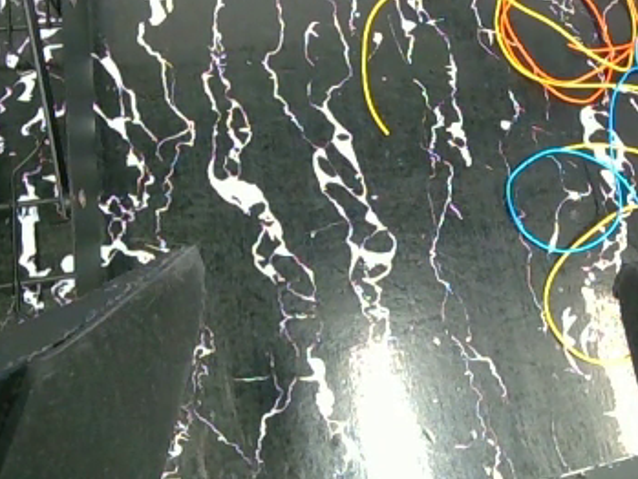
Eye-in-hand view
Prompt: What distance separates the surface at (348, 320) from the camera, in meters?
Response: 0.373 meters.

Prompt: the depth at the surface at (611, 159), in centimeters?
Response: 41.0 centimeters.

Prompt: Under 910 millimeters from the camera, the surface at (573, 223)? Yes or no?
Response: Yes.

